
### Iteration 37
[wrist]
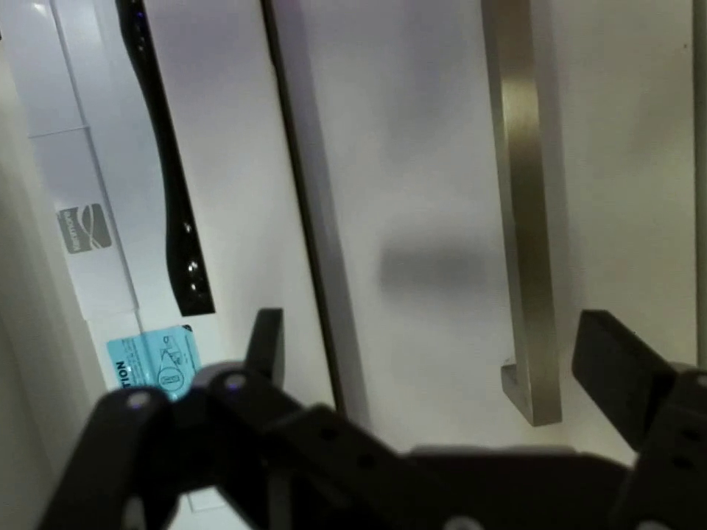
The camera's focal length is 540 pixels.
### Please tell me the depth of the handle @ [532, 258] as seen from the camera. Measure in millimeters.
204 millimeters.

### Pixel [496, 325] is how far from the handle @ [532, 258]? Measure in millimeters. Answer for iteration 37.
37 millimeters.


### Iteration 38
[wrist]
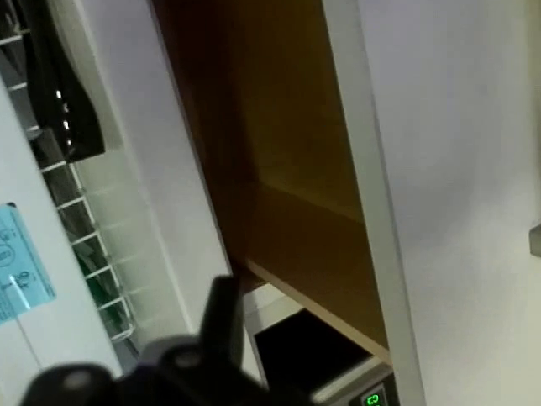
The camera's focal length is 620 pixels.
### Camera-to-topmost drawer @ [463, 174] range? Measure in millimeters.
238 millimeters.

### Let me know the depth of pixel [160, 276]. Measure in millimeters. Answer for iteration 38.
421 millimeters.


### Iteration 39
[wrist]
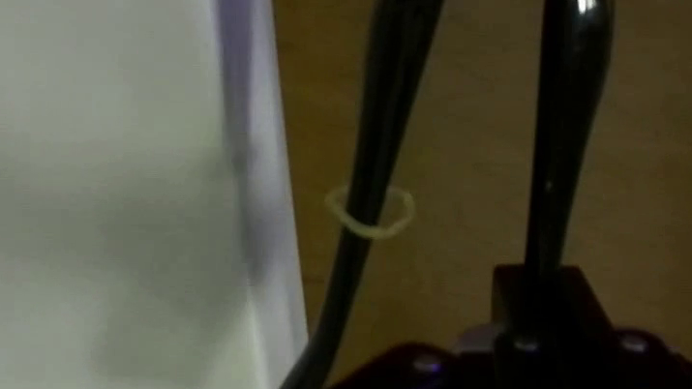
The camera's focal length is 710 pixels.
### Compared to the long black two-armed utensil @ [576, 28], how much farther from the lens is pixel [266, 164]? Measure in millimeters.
82 millimeters.

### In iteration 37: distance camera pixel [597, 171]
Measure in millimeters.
215 millimeters.

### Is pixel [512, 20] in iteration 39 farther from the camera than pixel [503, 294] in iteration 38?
Yes.

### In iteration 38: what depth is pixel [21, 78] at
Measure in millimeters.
521 millimeters.

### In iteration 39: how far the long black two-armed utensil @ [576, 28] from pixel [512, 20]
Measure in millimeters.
199 millimeters.

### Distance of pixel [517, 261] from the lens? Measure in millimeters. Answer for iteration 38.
266 millimeters.

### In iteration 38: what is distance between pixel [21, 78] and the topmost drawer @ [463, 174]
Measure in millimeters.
408 millimeters.

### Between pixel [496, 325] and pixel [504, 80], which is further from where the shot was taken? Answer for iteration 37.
Pixel [496, 325].

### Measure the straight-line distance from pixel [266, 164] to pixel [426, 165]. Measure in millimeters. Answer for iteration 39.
156 millimeters.

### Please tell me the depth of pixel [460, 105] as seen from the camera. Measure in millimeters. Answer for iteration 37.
205 millimeters.

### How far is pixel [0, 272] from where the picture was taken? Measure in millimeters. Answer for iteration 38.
523 millimeters.

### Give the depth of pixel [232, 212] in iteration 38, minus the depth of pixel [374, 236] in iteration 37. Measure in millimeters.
373 millimeters.

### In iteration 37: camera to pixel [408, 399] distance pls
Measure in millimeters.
228 millimeters.

